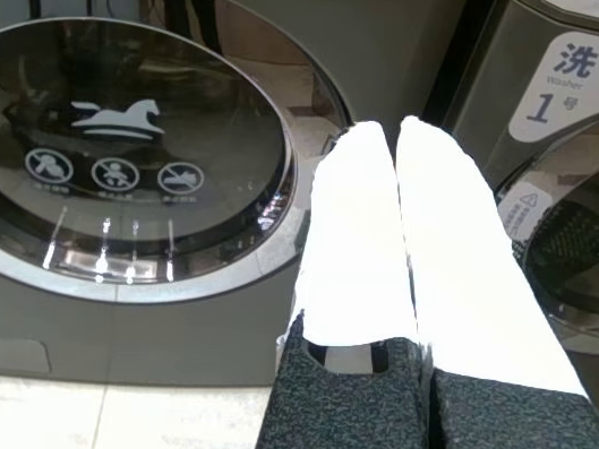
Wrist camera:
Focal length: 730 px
How far from the camera would you say the point at (200, 438) is? (in millimetres) Reply in plain English.
Approximately 1267 mm.
How far off is the point at (111, 267) from the point at (52, 136)? (in millimetres) Reply in plain English.
About 235 mm.
Between the point at (200, 438) and the point at (54, 83), what's the distance? (in millimetres) Reply in plain English.
approx 717 mm
